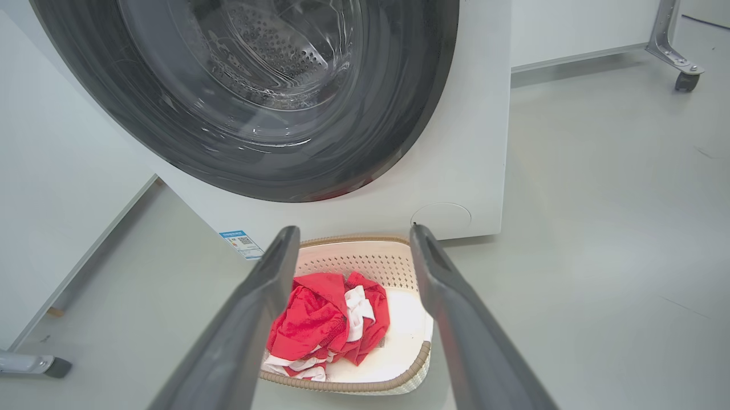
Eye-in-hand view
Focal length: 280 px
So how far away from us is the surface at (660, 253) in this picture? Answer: 0.439 m.
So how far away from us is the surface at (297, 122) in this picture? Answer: 0.427 m.
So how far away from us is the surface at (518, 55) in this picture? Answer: 0.823 m.
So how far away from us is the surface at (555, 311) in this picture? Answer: 0.438 m.
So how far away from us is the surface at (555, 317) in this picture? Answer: 0.430 m.
